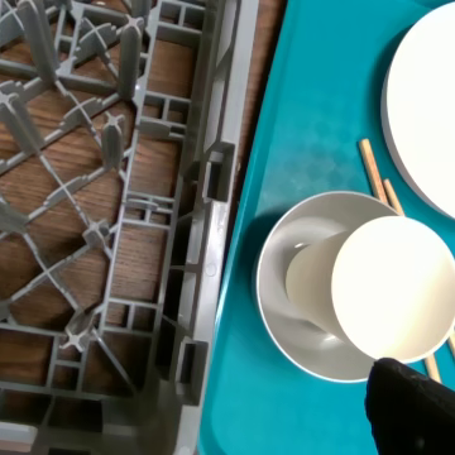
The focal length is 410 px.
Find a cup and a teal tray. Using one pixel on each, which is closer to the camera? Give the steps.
Cup: pixel (372, 282), depth ≈ 21.6 cm
Teal tray: pixel (277, 411), depth ≈ 29.1 cm
Depths: 21.6 < 29.1
Answer: cup
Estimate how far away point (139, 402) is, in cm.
25.7
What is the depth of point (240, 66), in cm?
20.5
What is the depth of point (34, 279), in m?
0.249
